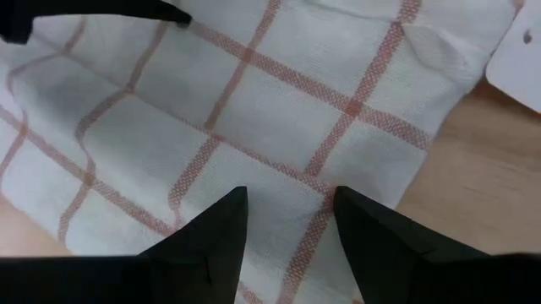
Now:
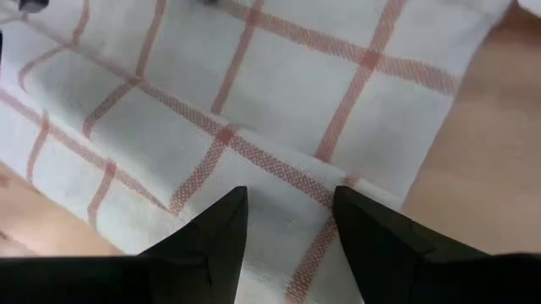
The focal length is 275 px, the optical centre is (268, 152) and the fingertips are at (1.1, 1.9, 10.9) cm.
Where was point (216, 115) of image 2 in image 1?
[206, 129]
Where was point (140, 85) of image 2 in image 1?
[134, 95]
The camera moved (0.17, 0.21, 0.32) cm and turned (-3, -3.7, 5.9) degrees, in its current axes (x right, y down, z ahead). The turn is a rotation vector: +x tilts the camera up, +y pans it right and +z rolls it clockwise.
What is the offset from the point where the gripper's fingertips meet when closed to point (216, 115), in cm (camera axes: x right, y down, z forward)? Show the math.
Same point in image 1: (206, 129)
Lens distortion: small
With the camera's turn undone = (206, 129) rotated by (3, 3.7, -5.9) degrees = (221, 120)
Parallax in x = 221 - 216 = 5 px, too small to triangulate
Estimated depth ≈ 13.1 cm
Right of the camera = (x - centre x) · depth / focal length = (216 - 268) · 13.1 / 275 = -2.5 cm
Down from the camera = (y - centre y) · depth / focal length = (115 - 152) · 13.1 / 275 = -1.8 cm
From the fingertips = (right, down, depth) - fingertips = (-2.5, -1.8, 13.1) - (1.1, 1.9, 10.9) = (-3.6, -3.7, 2.2) cm
Between the fingers? no
